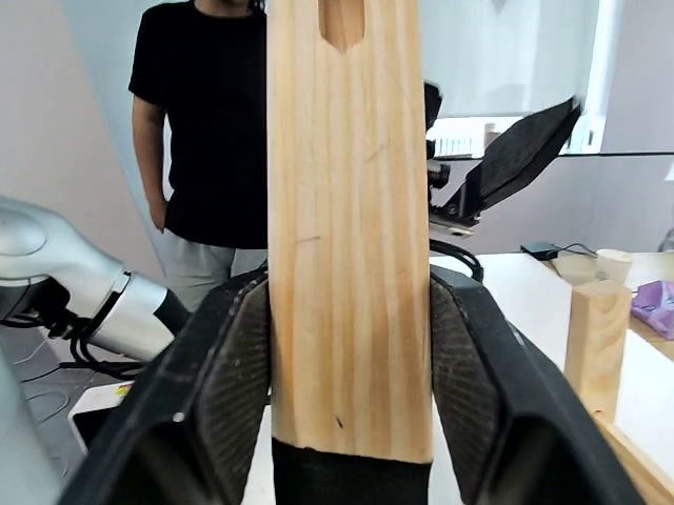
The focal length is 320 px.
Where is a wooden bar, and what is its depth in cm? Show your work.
Pixel: (348, 146)
Opposite edges: (270, 232), (428, 230)
Size in pixels = √((428 - 270)² + (232 - 230)²) = 158 px
True size ≈ 4.2 cm
Distance from the camera = focal length · true size / size in pixels = 320 · 4.2 / 158 = 8.5 cm
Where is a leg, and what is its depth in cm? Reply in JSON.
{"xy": [197, 267], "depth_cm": 95.6}
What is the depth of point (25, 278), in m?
0.246
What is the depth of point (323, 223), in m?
0.083
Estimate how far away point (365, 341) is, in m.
0.081
